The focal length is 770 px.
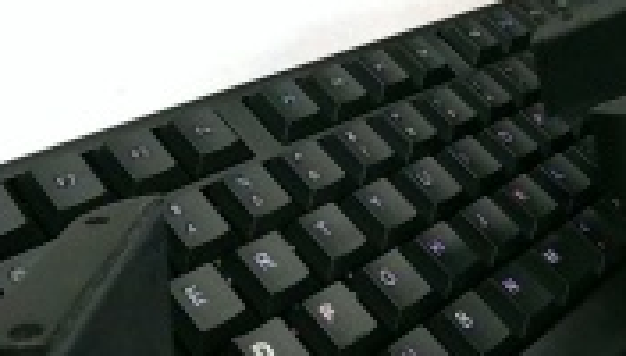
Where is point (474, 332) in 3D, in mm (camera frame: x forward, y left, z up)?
(180, -38, -36)

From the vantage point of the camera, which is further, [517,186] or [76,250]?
[517,186]

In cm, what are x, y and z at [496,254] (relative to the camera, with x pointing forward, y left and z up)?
(20.1, -4.8, -2.0)

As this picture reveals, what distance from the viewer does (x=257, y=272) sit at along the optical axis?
0.174m

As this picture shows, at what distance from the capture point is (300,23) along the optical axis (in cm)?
28.4

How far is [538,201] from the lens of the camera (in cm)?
21.7

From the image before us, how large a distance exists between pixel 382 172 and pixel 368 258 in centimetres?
3.0

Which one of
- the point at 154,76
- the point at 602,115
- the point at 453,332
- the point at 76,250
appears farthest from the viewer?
the point at 154,76

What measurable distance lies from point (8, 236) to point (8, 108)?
0.066 meters

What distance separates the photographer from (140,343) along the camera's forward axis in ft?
0.311

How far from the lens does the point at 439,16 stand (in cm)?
31.4

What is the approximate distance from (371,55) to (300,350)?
0.109 meters

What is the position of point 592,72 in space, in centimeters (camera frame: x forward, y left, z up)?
(19.3, -7.1, 2.7)

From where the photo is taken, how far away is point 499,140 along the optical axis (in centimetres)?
23.1

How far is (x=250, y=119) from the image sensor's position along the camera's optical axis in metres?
0.212

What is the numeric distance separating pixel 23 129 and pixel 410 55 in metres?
0.118

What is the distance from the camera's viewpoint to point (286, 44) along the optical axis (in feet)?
0.895

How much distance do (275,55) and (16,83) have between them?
8.5cm

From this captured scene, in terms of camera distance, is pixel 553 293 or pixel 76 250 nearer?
pixel 76 250

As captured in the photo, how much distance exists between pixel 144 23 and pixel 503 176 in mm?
128

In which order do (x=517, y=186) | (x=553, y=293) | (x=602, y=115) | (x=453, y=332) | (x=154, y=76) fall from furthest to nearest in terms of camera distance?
1. (x=154, y=76)
2. (x=517, y=186)
3. (x=553, y=293)
4. (x=453, y=332)
5. (x=602, y=115)

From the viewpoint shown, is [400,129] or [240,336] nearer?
[240,336]

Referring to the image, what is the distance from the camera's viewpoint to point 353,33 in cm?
28.8
